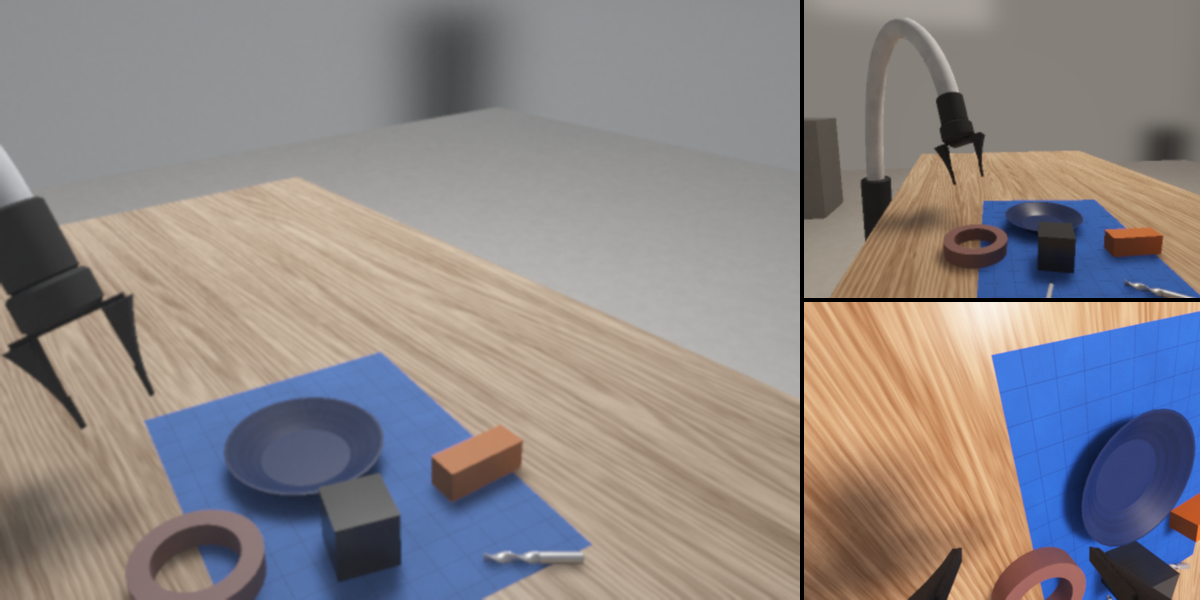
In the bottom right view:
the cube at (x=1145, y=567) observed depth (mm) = 242
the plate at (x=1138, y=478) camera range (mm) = 238
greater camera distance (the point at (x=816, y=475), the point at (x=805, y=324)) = point at (x=816, y=475)
